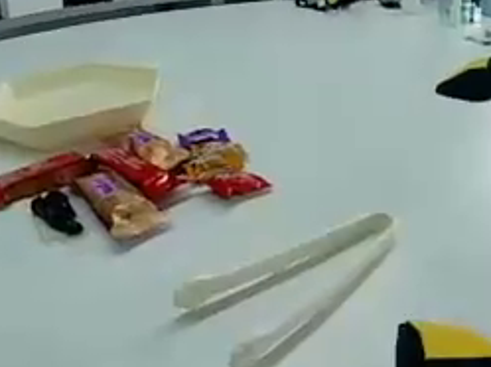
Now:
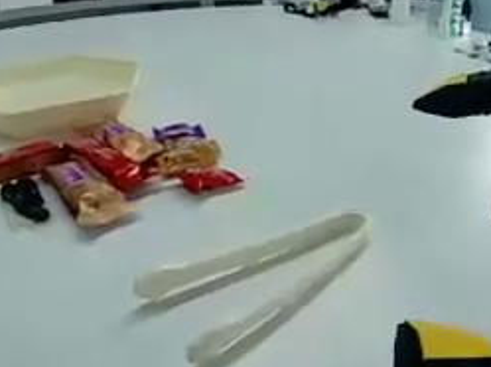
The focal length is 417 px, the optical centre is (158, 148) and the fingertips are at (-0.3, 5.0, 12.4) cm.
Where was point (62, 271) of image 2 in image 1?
[94, 284]
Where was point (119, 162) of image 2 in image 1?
[147, 172]
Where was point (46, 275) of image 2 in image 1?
[78, 288]
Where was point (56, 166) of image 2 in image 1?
[85, 178]
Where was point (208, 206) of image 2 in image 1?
[237, 211]
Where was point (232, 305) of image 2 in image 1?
[265, 312]
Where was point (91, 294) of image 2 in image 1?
[124, 307]
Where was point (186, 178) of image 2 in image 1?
[215, 184]
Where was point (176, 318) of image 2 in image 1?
[208, 328]
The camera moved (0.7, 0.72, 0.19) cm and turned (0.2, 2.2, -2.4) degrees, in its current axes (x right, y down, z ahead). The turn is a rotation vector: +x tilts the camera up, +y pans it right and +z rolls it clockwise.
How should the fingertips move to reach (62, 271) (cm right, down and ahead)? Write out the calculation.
In image 1: (94, 284)
Lens distortion: too large to triangulate
Depth ~ 20.8 cm
Right of the camera ~ -5.1 cm
Down from the camera ~ 6.4 cm
Offset = (right, down, depth) - fingertips = (-5.1, 6.4, 20.8) - (-0.3, 5.0, 12.4) = (-4.8, 1.4, 8.4) cm
Would closing now pinch that exact spot? no
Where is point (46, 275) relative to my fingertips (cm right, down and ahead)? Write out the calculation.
In image 1: (78, 288)
Lens distortion: too large to triangulate
Depth ~ 20.5 cm
Right of the camera ~ -5.9 cm
Down from the camera ~ 6.6 cm
Offset = (right, down, depth) - fingertips = (-5.9, 6.6, 20.5) - (-0.3, 5.0, 12.4) = (-5.6, 1.6, 8.1) cm
Would closing now pinch that exact spot? no
